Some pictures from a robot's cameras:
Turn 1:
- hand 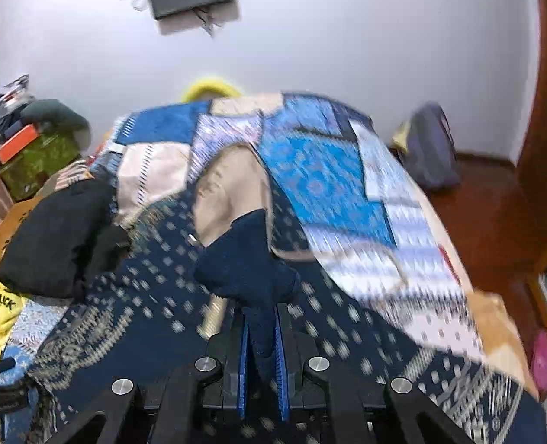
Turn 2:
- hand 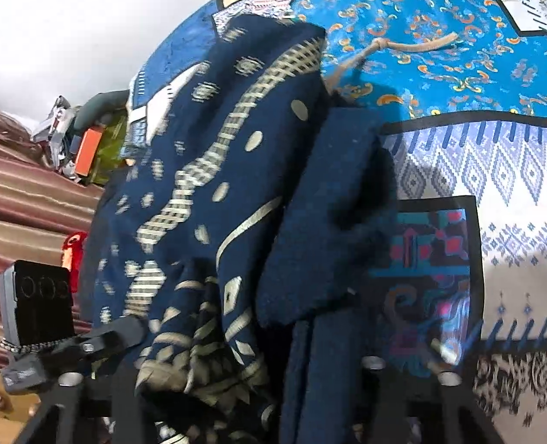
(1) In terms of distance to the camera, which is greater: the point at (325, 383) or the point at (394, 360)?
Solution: Farther: the point at (394, 360)
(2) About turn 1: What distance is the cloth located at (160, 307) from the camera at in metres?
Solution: Estimated at 0.278 m.
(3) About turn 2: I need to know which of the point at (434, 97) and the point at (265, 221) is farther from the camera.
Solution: That would be the point at (434, 97).
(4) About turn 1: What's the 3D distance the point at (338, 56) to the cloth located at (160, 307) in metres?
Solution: approx 1.358 m
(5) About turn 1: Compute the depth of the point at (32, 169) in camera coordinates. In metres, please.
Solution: Looks like 1.034 m.
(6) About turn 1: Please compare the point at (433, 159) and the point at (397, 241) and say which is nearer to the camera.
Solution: I'd say the point at (397, 241).
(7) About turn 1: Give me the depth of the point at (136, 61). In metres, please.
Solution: 1.129 m or so.
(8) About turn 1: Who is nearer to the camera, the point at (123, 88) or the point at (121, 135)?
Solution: I'd say the point at (121, 135).
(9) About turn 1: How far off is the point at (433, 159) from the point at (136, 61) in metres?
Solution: roughly 1.642 m
